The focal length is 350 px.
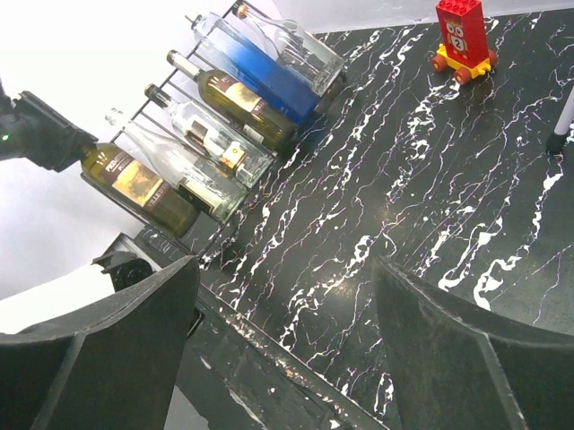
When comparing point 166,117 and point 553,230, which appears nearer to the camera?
point 553,230

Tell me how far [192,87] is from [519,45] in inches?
23.55

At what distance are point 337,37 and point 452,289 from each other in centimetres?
72.6

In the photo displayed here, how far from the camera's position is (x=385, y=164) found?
0.585m

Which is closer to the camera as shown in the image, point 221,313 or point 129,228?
point 221,313

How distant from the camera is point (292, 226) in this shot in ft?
2.003

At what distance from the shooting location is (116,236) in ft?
2.848

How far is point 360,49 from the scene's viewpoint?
80.8 centimetres

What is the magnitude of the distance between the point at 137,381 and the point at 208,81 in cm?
68.8

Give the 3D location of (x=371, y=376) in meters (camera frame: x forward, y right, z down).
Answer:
(0.416, 0.100, 0.188)

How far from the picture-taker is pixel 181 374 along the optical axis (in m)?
0.555

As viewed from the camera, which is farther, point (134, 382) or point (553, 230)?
point (553, 230)

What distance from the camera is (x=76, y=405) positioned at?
0.064m

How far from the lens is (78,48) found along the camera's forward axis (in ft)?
2.318

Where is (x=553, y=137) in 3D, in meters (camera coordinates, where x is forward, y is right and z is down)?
(0.442, 0.339, -0.103)

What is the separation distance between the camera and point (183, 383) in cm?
54.3

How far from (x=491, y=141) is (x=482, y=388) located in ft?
1.752

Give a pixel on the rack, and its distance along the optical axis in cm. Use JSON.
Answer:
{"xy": [136, 115], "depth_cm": 68.7}
